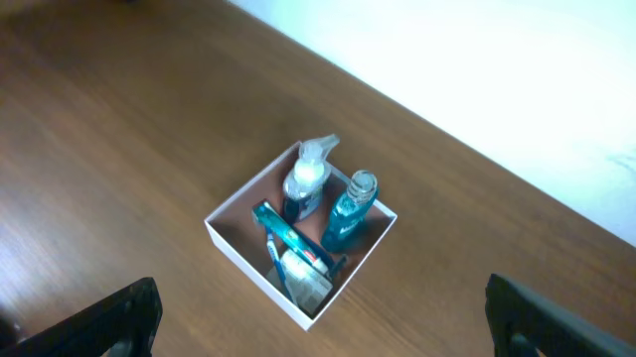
Input: Relative to the camera, is the spot at (210,49) farther off than the spot at (523,24)?
Output: Yes
Input: Which one is less deep in the scene, the spot at (342,305) or the spot at (532,259)?
Output: The spot at (342,305)
Input: Now determine: the spot at (443,132) or the spot at (534,49), which is farther from the camera?
Output: The spot at (443,132)
Input: Depth of the spot at (198,226) from the viewer?
Output: 52.1 cm
Input: Estimate the distance that separates the spot at (523,24) and the spot at (342,305).
Output: 50.9 cm
Input: Tell me the distance between the spot at (210,49) and the spot at (443,132).
Output: 56.0 cm
